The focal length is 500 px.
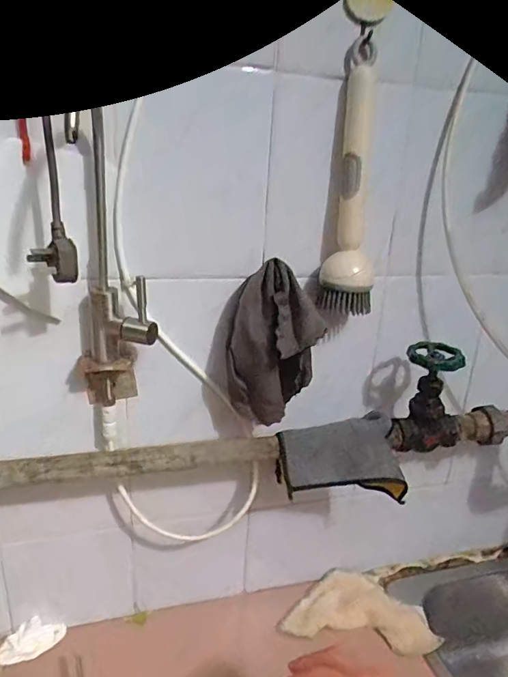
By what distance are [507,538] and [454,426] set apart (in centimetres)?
34.7

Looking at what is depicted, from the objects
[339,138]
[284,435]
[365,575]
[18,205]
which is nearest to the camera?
[18,205]

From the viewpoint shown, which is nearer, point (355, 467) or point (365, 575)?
point (355, 467)

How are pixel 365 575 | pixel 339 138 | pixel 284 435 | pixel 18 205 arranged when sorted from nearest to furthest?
pixel 18 205 → pixel 339 138 → pixel 284 435 → pixel 365 575

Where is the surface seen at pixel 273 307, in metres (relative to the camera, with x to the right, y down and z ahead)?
(0.019, -0.030, 0.480)

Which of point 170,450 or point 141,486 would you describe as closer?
point 170,450

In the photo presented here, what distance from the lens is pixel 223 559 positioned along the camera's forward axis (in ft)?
2.18

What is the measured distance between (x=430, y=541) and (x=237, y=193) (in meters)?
0.59

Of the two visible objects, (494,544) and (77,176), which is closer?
(77,176)

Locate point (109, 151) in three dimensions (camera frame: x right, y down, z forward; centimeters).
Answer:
(-13.2, -17.1, 45.2)

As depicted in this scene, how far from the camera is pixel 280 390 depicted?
0.52 metres

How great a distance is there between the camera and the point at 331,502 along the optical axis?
0.68 meters

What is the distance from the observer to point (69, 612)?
63.2cm

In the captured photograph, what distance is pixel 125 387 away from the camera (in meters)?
0.53

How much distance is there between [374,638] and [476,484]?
25.1 centimetres

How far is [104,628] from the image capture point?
626 mm

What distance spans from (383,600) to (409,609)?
34 millimetres

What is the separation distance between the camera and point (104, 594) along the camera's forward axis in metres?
0.64

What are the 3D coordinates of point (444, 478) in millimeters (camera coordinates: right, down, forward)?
(266, 197, 694)

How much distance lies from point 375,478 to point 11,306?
407mm

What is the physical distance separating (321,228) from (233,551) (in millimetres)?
436

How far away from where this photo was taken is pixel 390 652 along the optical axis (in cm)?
61.7

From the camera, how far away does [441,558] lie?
0.76m
